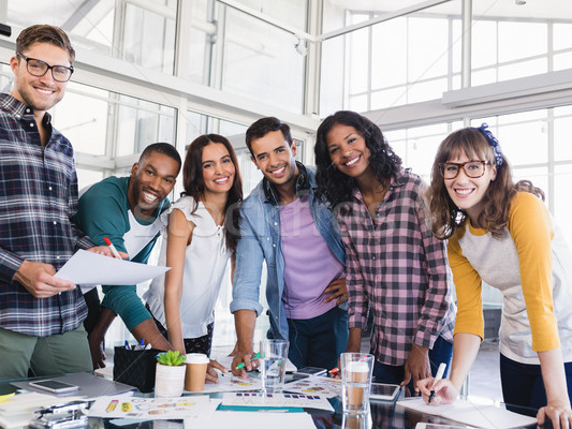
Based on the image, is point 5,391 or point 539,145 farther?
point 539,145

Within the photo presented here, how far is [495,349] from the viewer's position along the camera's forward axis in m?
4.49

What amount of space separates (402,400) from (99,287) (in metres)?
1.66

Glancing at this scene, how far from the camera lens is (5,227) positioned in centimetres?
141

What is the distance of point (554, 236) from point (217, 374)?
3.26 feet

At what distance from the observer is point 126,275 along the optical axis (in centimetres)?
132

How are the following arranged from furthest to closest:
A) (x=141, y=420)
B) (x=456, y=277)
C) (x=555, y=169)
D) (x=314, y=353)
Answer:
(x=555, y=169), (x=314, y=353), (x=456, y=277), (x=141, y=420)

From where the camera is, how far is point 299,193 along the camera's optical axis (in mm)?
2082

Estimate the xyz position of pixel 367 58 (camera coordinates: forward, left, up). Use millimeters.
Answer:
(4087, -640, 1227)

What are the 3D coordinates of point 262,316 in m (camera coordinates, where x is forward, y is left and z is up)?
(4.03, 0.18, -0.80)

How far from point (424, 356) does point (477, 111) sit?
2.23 meters

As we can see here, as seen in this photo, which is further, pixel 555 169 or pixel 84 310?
pixel 555 169

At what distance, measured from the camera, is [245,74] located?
151 inches

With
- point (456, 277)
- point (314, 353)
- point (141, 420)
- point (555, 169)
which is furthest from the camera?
point (555, 169)

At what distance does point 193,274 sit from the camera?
1963 mm

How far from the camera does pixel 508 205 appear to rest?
4.52ft

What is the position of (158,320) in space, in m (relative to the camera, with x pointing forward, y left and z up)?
(2.01, 0.50, -0.41)

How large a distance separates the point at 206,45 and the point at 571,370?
2981mm

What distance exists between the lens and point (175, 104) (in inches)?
132

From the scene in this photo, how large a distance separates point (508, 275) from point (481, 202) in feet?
0.71

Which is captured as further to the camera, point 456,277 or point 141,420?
point 456,277

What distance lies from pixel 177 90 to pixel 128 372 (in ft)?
7.57

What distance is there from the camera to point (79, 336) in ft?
5.18
